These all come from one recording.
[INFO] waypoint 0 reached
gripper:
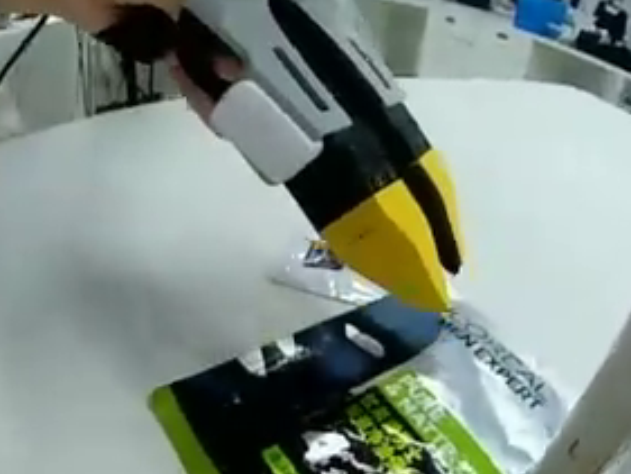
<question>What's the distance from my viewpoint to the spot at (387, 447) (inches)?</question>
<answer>It's roughly 6.2 inches from the lens.</answer>
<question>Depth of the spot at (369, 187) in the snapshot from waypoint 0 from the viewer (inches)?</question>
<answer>It's about 5.6 inches away.</answer>
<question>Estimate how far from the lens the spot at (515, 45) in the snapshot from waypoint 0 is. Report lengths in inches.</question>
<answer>Somewhere near 88.7 inches.</answer>
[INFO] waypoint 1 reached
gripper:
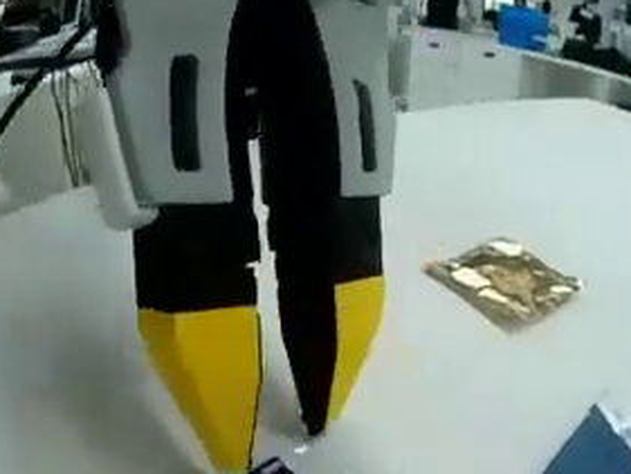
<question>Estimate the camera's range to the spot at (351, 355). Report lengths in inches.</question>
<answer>It's about 5.0 inches away.</answer>
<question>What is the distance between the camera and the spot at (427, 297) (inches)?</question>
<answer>I'd estimate 8.5 inches.</answer>
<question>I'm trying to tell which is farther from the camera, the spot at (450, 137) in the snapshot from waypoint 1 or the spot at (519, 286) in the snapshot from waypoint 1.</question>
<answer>Looks like the spot at (450, 137) in the snapshot from waypoint 1.</answer>
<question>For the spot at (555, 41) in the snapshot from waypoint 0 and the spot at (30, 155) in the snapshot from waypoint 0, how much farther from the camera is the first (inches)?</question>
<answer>The spot at (555, 41) in the snapshot from waypoint 0 is farther by 70.8 inches.</answer>
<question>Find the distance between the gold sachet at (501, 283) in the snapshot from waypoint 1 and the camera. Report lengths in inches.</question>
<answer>8.9 inches.</answer>
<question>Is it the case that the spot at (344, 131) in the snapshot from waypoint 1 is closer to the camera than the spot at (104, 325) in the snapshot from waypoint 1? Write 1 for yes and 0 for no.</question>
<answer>1</answer>
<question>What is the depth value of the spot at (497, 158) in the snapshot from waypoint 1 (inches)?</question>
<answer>Looks like 16.5 inches.</answer>
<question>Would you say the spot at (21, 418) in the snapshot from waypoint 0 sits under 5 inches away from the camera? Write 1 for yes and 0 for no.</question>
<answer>0</answer>
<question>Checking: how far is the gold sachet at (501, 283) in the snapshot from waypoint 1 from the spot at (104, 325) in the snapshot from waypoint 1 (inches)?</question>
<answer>Looks like 7.6 inches.</answer>
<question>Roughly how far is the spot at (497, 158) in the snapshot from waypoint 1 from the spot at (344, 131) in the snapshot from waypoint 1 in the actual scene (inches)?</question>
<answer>approx 13.2 inches</answer>
